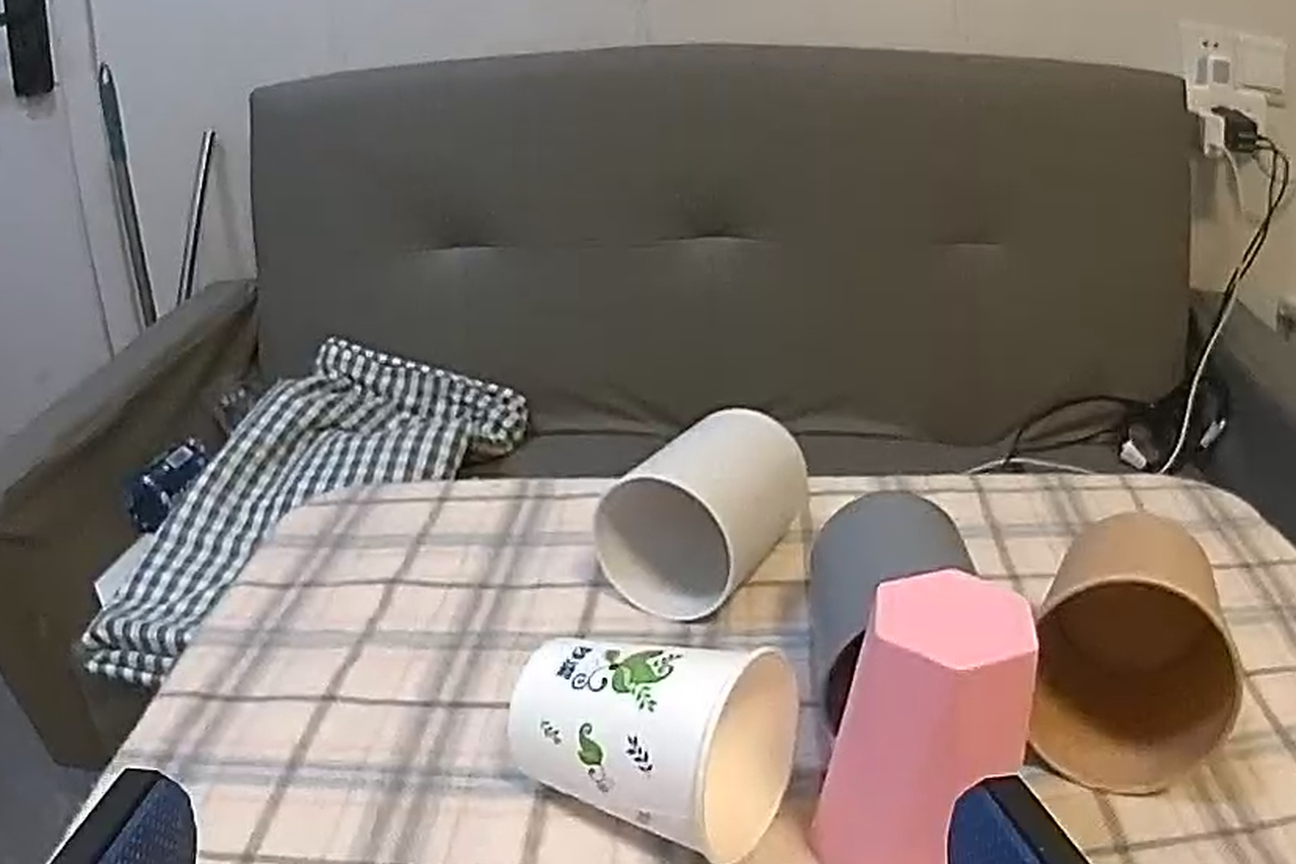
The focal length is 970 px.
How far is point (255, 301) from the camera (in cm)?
120.4
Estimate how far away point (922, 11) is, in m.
1.00
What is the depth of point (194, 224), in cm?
126.9
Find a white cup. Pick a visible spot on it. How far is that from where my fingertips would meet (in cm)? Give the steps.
Where the fingertips would meet: at (567, 764), depth ≈ 13.1 cm
White cup: at (678, 744), depth ≈ 27.8 cm
Forward = object depth - fingertip depth = 27.8 - 13.1 = 14.7 cm
Right of the fingertips ≈ 3.2 cm
Down from the fingertips ≈ 3.3 cm
Distance = √(forward² + right² + down²) = √(14.7² + 3.2² + 3.3²) = 15.4 cm
